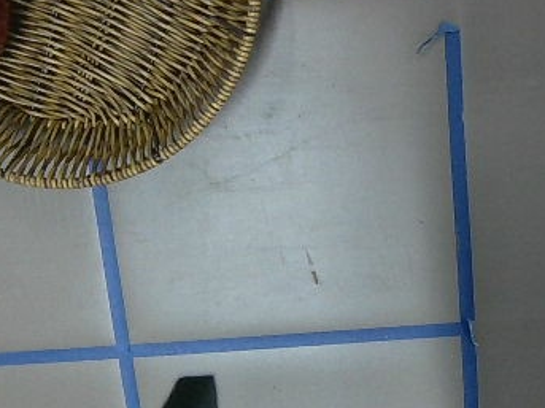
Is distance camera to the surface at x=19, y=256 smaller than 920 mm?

yes

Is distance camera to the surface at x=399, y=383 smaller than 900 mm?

yes

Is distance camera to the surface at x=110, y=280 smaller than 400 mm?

no

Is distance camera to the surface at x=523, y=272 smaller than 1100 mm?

yes

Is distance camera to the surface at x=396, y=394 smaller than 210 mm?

no

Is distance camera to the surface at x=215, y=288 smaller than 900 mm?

yes

